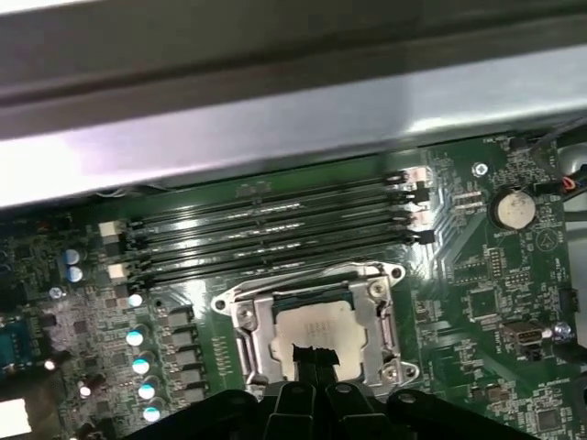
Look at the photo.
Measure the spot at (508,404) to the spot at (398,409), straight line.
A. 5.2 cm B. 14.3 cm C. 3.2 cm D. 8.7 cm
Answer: B
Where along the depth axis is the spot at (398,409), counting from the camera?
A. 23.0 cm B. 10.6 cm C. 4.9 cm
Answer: B
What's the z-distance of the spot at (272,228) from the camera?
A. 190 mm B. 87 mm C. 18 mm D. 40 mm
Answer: A
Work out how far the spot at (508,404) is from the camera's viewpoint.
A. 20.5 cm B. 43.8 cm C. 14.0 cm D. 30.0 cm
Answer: A
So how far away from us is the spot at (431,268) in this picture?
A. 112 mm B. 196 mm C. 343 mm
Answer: B
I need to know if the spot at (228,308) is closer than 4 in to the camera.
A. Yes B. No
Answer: B
